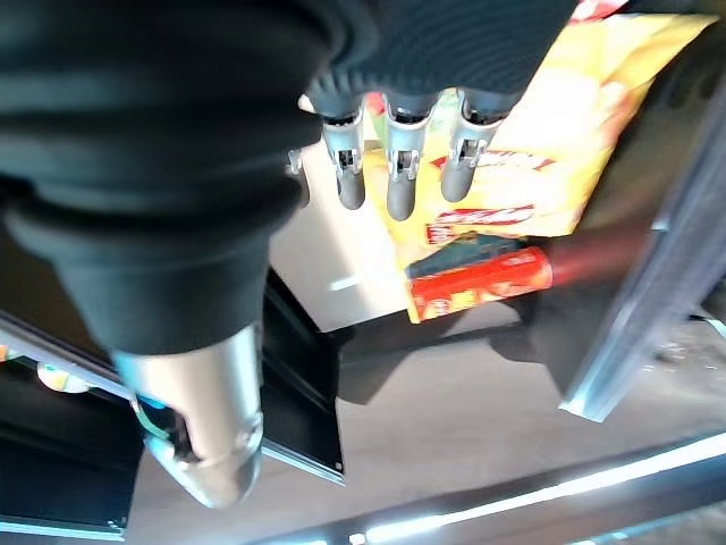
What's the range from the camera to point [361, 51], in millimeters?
66mm
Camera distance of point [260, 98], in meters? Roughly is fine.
0.05m
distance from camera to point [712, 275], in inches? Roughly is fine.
9in
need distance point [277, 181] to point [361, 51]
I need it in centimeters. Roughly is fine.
3cm
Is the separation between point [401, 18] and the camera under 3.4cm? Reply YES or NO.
NO
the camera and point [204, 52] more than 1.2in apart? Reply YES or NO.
YES
